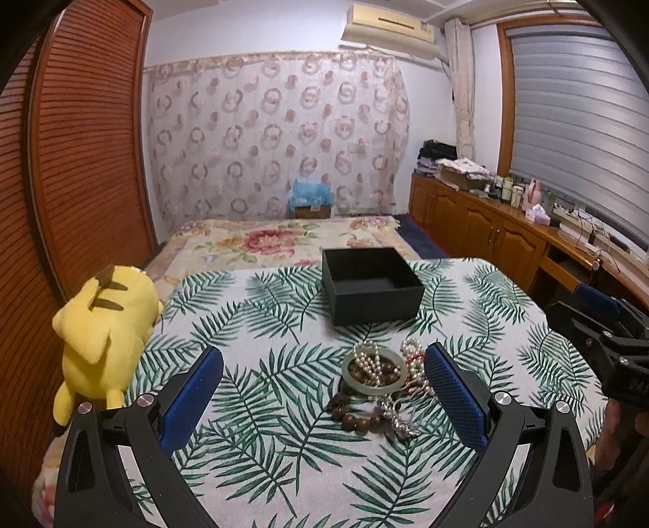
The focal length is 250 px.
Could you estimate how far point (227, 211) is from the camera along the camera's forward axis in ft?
6.758

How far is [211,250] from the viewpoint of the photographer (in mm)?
1133

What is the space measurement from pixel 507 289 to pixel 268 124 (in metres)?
2.048

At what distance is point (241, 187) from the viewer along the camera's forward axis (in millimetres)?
1985

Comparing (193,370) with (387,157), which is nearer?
(193,370)

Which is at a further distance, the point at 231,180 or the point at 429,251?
the point at 231,180

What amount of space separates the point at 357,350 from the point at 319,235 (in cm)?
110.4

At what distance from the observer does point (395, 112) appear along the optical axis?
6.050 ft

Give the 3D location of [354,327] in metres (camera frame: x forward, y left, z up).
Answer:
(0.342, -0.042, -0.071)

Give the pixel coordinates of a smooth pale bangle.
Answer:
(374, 373)

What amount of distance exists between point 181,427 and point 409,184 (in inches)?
100.59

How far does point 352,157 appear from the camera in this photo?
203.5cm

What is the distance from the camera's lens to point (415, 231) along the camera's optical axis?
1407 millimetres

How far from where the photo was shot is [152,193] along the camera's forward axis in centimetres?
178.0

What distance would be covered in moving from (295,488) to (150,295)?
631mm

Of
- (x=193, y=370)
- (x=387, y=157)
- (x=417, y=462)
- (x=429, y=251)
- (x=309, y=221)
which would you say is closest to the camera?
(x=193, y=370)

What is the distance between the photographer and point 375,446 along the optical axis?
0.645 feet

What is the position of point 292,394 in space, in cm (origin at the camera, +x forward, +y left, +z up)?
(24.8, 3.5, -12.8)

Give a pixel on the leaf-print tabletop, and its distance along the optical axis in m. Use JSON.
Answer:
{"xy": [259, 365], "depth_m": 0.281}

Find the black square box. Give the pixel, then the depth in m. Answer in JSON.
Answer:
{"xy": [371, 284], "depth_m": 0.433}
